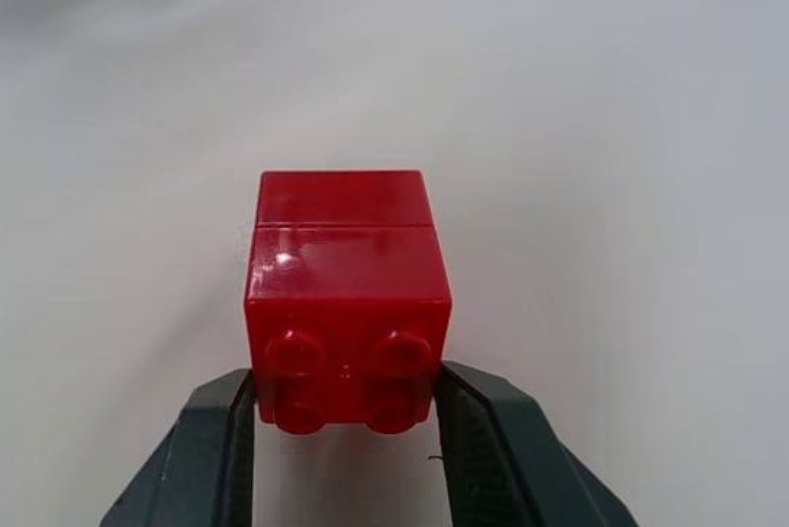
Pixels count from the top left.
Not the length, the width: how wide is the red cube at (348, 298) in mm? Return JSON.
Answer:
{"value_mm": 32}
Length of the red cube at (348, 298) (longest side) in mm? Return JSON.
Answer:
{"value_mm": 49}
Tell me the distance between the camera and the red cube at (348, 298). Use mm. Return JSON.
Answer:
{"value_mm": 88}
